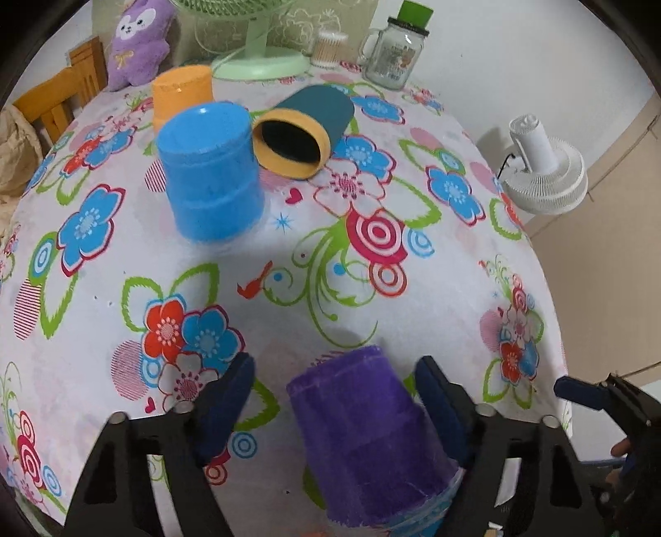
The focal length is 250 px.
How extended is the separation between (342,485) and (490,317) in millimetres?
182

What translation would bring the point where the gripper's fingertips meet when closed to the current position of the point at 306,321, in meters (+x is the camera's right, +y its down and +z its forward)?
(-0.016, -0.014, 0.025)

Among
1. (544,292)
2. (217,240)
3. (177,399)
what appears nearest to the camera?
(177,399)

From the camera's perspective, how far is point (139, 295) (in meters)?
0.14

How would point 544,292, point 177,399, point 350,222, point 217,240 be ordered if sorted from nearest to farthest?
point 177,399 < point 217,240 < point 350,222 < point 544,292

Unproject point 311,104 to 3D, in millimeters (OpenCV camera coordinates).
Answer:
(-17, -148, 166)

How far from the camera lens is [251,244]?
168 mm

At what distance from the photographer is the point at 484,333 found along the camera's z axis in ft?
0.60

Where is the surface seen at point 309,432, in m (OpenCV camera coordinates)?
(-0.011, 0.068, 0.106)

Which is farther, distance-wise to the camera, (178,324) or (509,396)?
(509,396)

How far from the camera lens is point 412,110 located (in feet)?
1.05

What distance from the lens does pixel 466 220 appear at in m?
0.23

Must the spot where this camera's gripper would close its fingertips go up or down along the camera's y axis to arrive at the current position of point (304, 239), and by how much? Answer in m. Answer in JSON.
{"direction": "up", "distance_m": 0.069}

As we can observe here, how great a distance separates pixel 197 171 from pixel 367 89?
366mm

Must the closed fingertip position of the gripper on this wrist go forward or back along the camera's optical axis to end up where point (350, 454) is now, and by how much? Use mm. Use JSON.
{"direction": "back", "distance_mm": 37}

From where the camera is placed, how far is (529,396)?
0.562 feet

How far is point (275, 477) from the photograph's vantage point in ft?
0.38

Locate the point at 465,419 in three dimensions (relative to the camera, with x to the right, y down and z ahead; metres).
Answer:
(0.044, 0.044, 0.068)

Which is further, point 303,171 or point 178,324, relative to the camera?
point 303,171

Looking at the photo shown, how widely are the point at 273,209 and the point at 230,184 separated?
0.06 meters

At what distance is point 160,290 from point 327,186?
15.5 cm

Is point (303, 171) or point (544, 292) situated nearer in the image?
point (303, 171)

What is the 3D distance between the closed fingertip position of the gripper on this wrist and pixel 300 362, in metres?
0.03

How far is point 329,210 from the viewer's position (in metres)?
0.19

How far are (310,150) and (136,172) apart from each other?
172mm

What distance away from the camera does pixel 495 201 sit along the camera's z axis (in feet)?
0.88
